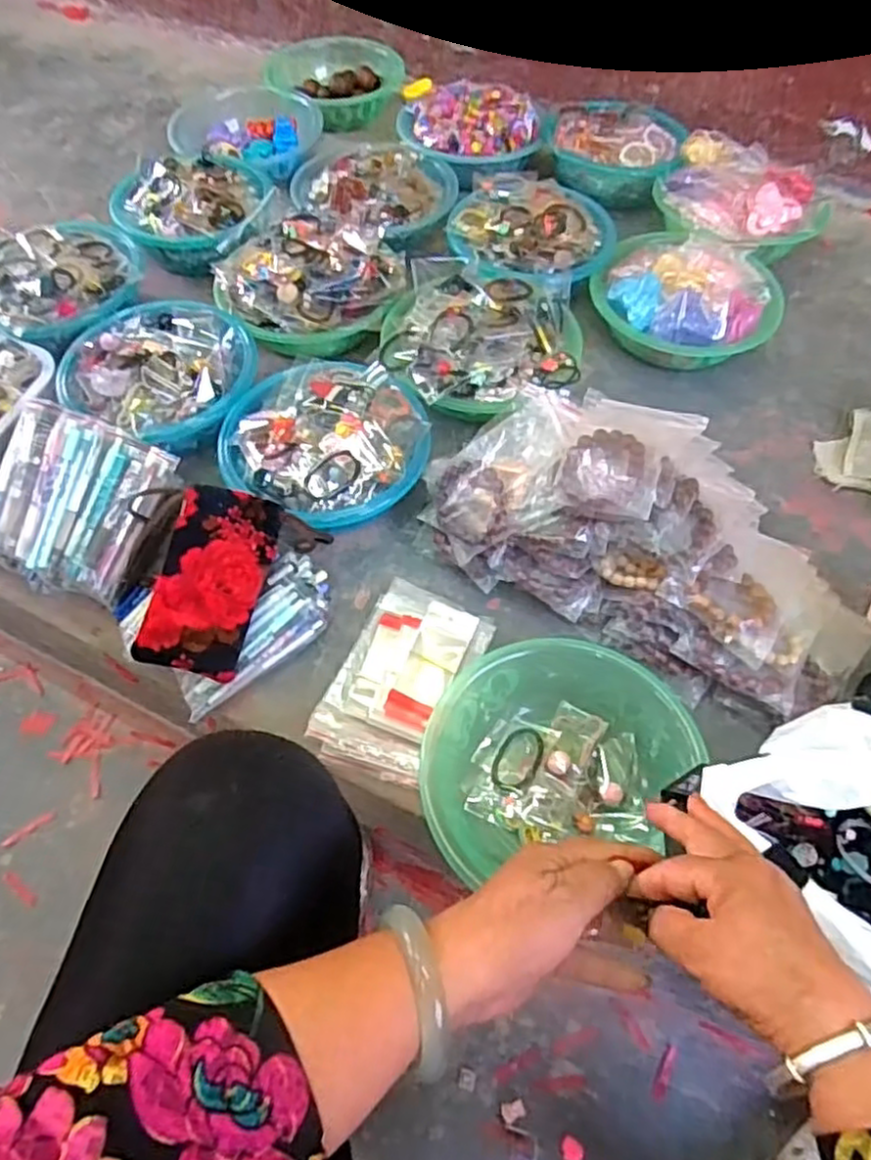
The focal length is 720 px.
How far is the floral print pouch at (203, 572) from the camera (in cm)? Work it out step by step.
Edge pixels: (229, 489), (165, 667)
True size ~ 17.9 cm
Size in pixels = sqrt((229 - 165)**2 + (667 - 489)**2) = 189 px
Distance = focal length * true size / size in pixels = 720 * 17.9 / 189 = 68.2 cm
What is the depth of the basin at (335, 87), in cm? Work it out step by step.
Edge pixels: (263, 77), (407, 77)
True size ~ 25.6 cm
Size in pixels = 407 - 263 = 144 px
Distance = focal length * true size / size in pixels = 720 * 25.6 / 144 = 128.0 cm
